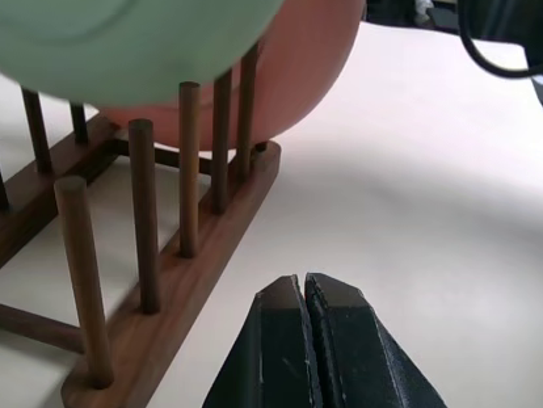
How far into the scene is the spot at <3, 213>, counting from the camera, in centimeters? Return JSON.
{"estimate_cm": 25}

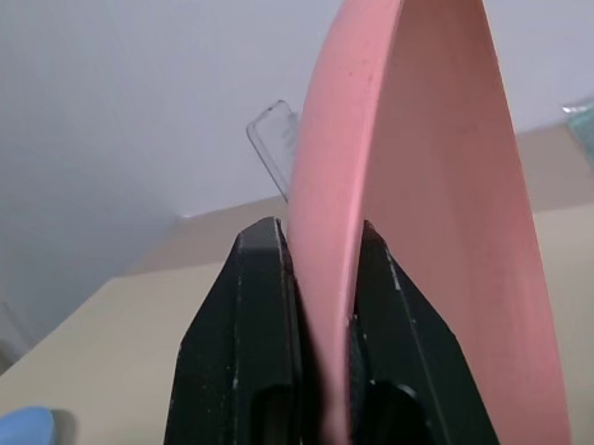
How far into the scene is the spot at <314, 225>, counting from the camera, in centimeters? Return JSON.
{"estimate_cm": 7}

